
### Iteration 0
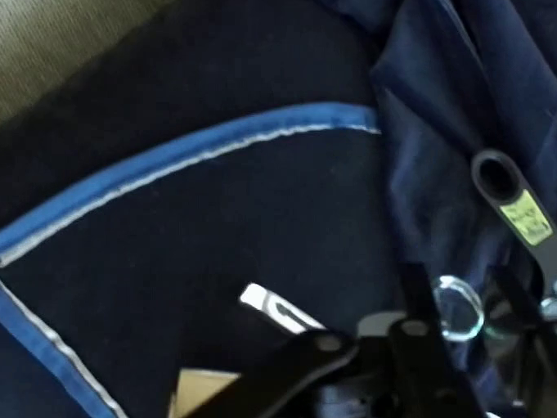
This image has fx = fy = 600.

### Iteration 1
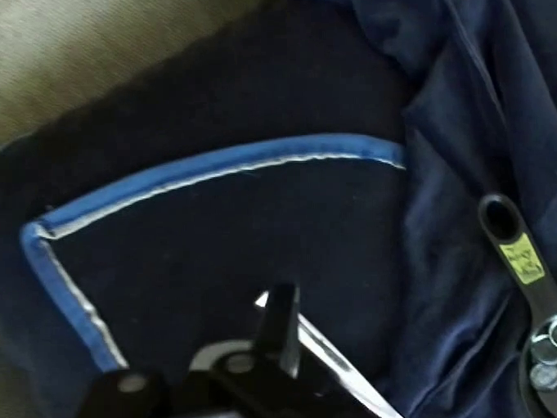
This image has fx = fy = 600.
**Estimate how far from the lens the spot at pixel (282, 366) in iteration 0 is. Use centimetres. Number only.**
11.2

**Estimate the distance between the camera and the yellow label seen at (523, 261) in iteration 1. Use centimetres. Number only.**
33.5

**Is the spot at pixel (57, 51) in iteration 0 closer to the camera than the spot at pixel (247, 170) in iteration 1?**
Nope

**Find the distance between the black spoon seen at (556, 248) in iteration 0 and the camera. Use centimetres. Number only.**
31.0

